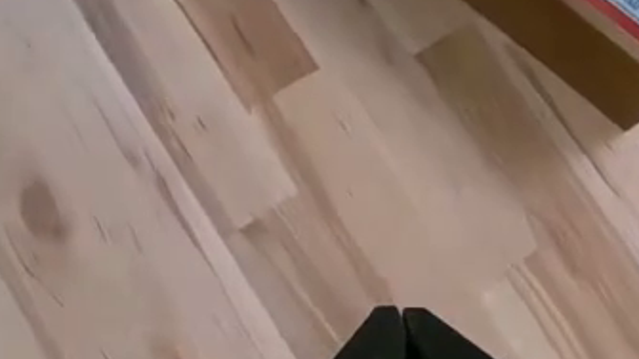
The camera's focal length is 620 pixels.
Q1. what depth is the surface at column 601, row 203 at
(A) 1.403 m
(B) 0.503 m
(C) 0.301 m
(D) 0.840 m
A1. C

Q2. Camera-wise, the surface at column 107, row 92 or the surface at column 430, row 327, which is closer?
(A) the surface at column 107, row 92
(B) the surface at column 430, row 327
A2. B

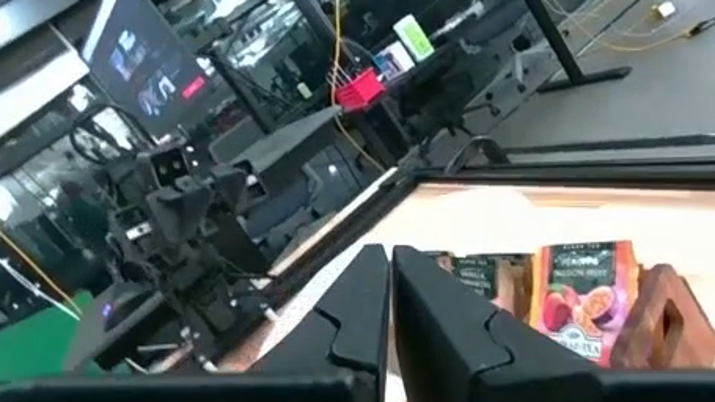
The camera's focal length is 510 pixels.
Q3. what depth is the surface at column 27, row 170 at
(A) 15.149 m
(B) 3.677 m
(C) 7.463 m
(D) 1.811 m
A3. B

Q4. Camera-wise, the surface at column 682, row 182 or the surface at column 684, row 134, which is closer?
(A) the surface at column 682, row 182
(B) the surface at column 684, row 134
A4. A

